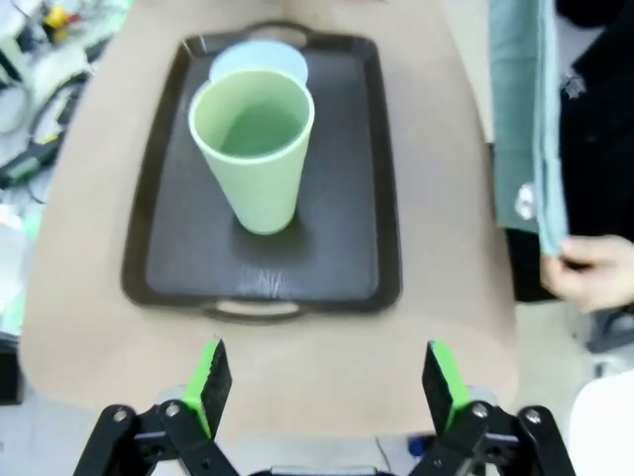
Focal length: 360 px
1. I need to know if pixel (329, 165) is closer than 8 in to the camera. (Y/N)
N
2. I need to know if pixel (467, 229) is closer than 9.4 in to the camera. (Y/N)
N
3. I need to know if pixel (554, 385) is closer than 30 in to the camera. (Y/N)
N
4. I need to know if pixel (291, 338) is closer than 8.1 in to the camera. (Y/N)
N
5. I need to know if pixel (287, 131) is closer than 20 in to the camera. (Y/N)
Y
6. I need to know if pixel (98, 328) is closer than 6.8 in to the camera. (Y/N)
N
